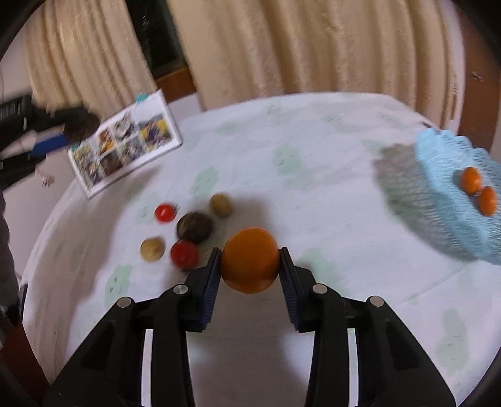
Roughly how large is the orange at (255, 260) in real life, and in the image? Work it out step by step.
Physical size ≈ 3.3 cm
Edge pixels: (221, 260), (279, 260)
Size in pixels = 279 − 221 = 58 px
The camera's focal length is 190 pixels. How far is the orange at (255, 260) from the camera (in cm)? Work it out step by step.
Depth = focal length × physical size / size in pixels = 190 × 3.3 / 58 = 10.8 cm
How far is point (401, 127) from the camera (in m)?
0.26
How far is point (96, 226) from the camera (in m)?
0.27
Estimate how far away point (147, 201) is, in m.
0.28
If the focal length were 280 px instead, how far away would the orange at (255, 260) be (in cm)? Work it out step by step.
Depth = focal length × physical size / size in pixels = 280 × 3.3 / 58 = 15.9 cm
